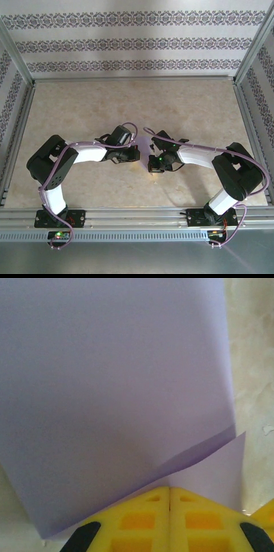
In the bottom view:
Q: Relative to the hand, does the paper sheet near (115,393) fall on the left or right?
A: left
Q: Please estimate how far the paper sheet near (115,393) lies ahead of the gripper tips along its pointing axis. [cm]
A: 0.8
